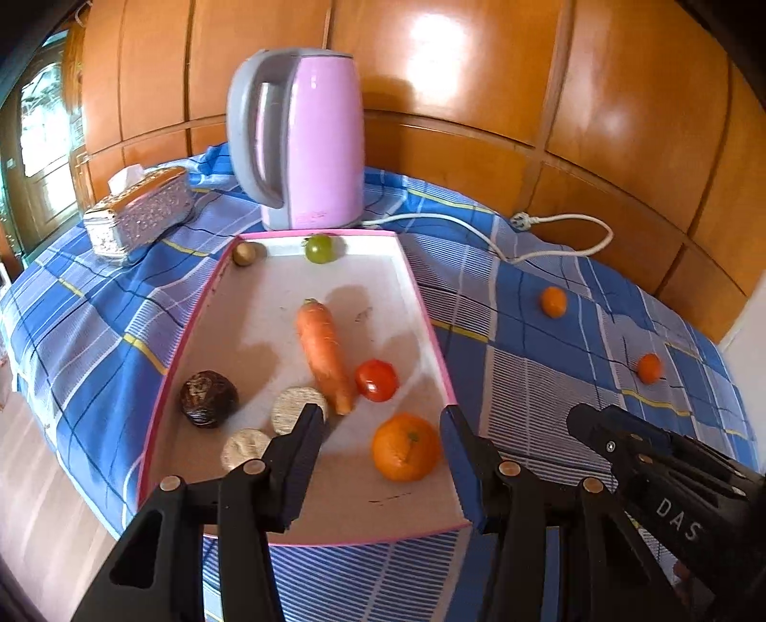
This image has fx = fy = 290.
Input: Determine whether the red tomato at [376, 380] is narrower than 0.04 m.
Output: yes
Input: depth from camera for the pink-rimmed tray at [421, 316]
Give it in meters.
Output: 0.229
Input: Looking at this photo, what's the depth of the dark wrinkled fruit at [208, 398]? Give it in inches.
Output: 6.3
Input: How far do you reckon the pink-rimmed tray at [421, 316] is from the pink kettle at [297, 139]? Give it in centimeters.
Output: 22.8
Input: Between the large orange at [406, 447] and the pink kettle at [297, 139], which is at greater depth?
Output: pink kettle
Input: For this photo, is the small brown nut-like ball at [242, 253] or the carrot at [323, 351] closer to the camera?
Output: carrot
